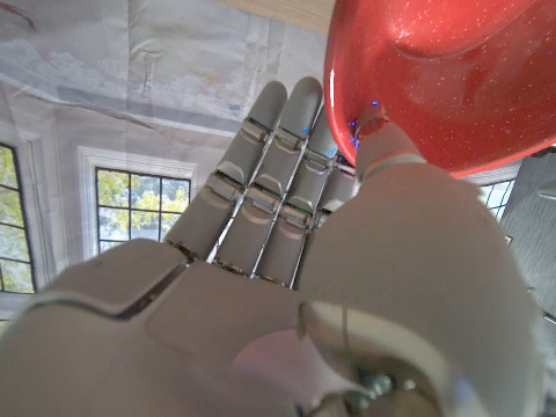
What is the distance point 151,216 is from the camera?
0.523 m

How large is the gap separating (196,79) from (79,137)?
0.221 m

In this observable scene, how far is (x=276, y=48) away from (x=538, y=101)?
45.5cm

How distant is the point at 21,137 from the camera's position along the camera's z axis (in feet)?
1.448

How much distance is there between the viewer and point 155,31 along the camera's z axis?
1.466 ft

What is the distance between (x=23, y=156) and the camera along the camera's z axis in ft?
1.478

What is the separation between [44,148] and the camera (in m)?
0.453

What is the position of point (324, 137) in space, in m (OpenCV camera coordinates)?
(0.022, -0.030, 0.118)

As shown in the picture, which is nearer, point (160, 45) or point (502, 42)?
point (502, 42)

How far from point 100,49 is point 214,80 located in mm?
180

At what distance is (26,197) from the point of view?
1.542 feet

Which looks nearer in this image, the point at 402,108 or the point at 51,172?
the point at 402,108

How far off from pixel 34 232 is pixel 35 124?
18.4 cm

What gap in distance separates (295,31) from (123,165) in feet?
1.305

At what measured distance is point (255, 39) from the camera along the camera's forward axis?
48.7 cm

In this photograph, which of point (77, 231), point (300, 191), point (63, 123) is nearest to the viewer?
point (300, 191)

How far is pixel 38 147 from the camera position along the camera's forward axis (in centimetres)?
45.1

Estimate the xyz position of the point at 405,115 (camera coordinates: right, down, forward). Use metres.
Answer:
(0.074, -0.049, 0.147)

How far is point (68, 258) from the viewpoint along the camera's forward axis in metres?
0.518

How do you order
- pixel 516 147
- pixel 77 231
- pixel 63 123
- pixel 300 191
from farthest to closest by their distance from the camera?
pixel 77 231 > pixel 63 123 > pixel 516 147 > pixel 300 191

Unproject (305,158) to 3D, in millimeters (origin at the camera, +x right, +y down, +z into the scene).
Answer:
(13, -21, 116)

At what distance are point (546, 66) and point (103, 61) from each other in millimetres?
545

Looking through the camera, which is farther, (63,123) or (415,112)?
(63,123)
